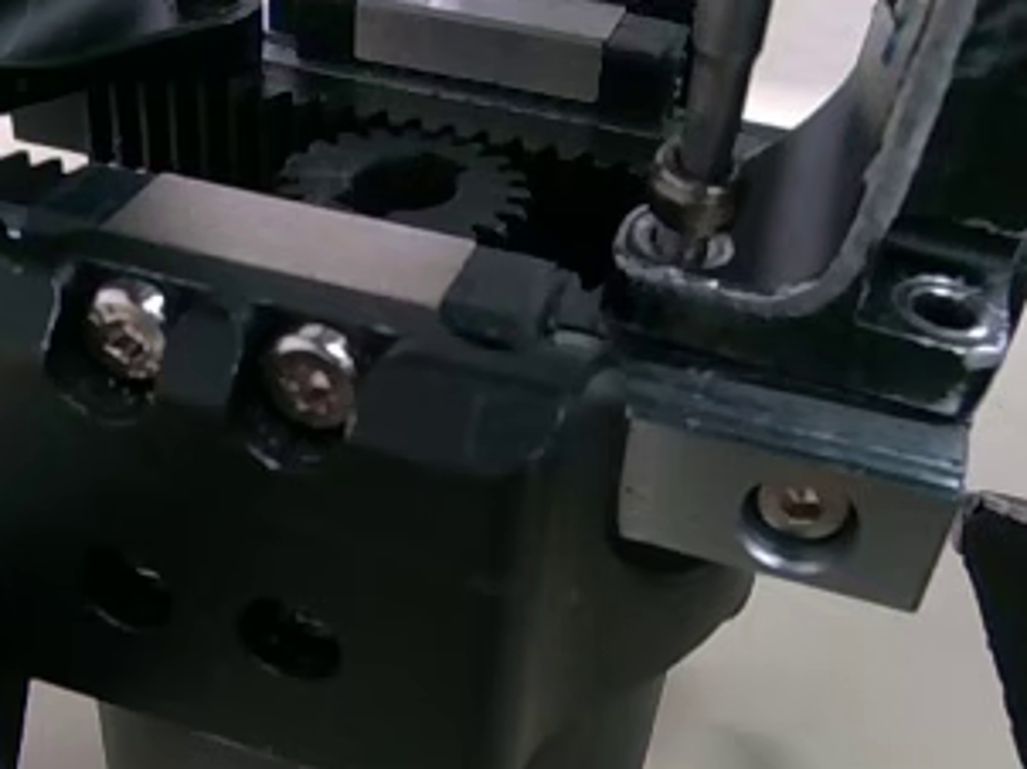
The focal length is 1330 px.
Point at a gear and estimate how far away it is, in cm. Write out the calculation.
Position in the image: (419, 178)
Edge pixels: (299, 149), (527, 203)
Span in pixels = √((527 − 299)² + (203 − 149)²) = 234 px
Real span ≈ 1.7 cm
Depth = focal length × real span / span in pixels = 1330 × 1.7 / 234 = 9.7 cm
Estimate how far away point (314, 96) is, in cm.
10.1
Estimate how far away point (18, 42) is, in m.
0.089
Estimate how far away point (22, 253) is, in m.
0.070
